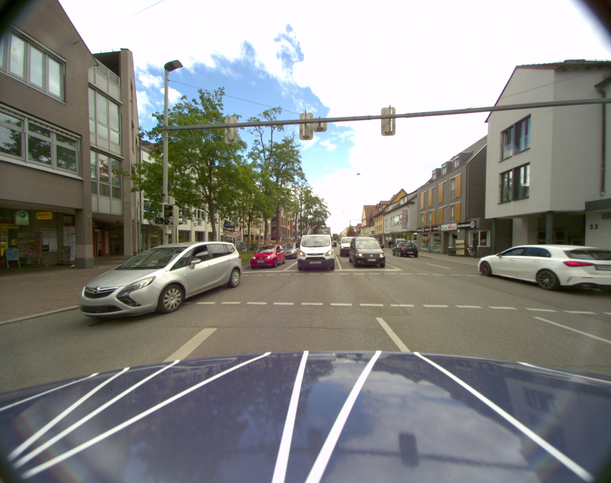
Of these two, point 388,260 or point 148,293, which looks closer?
point 148,293

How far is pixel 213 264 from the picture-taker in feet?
21.5

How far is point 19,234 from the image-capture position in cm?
1188

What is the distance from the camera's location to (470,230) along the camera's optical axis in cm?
2024

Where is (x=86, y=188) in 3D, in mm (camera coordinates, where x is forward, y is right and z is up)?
(11791, -12109, 3048)

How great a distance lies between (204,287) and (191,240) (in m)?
25.9

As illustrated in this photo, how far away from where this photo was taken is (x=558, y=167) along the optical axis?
41.4 feet

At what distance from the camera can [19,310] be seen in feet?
18.6

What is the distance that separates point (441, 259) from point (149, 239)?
1300 inches

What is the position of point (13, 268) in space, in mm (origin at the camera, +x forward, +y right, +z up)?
(11798, -16107, -1325)

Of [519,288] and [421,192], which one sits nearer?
[519,288]

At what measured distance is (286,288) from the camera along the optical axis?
300 inches

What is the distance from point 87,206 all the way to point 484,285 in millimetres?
19520

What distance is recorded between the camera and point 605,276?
17.4ft

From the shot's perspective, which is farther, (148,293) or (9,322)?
(9,322)

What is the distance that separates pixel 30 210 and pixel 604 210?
3028 centimetres

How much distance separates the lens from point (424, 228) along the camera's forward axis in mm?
30050

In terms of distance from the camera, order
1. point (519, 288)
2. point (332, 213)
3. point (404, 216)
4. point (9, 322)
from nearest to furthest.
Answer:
point (9, 322), point (519, 288), point (404, 216), point (332, 213)

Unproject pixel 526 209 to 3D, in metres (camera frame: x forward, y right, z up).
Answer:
(14.33, 14.66, 2.28)

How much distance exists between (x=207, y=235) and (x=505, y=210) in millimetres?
33821

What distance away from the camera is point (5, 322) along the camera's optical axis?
490 centimetres

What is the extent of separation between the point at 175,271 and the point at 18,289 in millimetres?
7591

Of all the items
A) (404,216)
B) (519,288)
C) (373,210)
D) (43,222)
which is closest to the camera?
(519,288)
